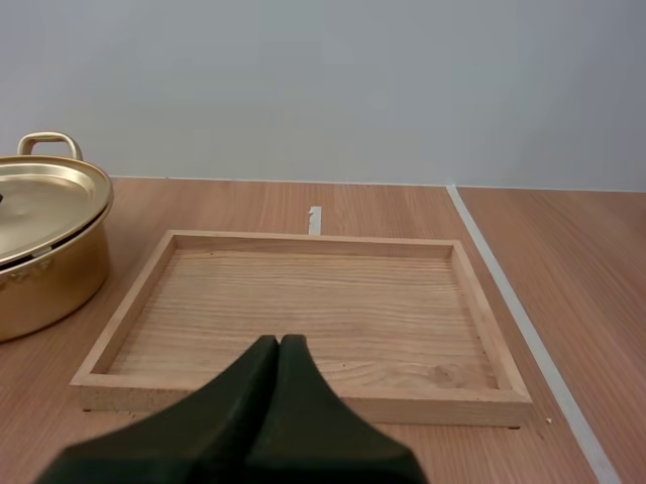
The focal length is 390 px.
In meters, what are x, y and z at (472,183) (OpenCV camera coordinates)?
(0.181, -0.078, 0.479)

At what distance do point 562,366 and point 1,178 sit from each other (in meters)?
0.457

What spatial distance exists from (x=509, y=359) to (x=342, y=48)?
12.65 inches

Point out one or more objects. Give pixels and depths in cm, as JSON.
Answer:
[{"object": "wooden tray", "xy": [379, 353], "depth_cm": 26.2}, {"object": "pot", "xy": [40, 253], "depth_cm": 24.4}]

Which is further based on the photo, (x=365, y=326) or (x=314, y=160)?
(x=314, y=160)

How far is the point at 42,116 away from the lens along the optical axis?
438mm

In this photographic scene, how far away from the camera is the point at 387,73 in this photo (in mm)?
403

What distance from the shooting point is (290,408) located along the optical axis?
0.232ft

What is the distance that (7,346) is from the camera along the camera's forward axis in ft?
0.882

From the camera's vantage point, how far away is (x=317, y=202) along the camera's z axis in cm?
44.4

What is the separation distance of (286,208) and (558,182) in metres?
0.334

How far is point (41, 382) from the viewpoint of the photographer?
9.70 inches

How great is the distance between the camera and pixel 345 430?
2.43 inches

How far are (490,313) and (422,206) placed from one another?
19.3 cm

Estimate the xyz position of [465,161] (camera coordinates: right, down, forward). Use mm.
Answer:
(166, -100, 462)

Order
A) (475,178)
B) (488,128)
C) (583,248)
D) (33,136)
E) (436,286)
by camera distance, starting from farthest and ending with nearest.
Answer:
1. (475,178)
2. (488,128)
3. (583,248)
4. (33,136)
5. (436,286)

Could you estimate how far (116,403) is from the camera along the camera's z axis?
22.7 centimetres

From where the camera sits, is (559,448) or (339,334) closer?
(559,448)
